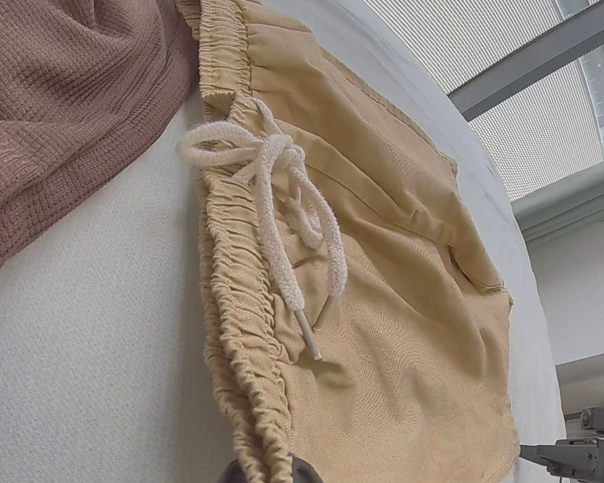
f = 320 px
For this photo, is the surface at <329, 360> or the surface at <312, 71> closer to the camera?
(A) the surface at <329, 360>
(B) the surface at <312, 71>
A

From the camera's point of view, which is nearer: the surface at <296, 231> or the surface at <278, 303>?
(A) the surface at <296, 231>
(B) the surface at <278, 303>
B

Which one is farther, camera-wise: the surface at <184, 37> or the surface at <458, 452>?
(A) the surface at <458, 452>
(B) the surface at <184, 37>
A

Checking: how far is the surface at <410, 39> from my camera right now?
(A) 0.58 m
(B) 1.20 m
B

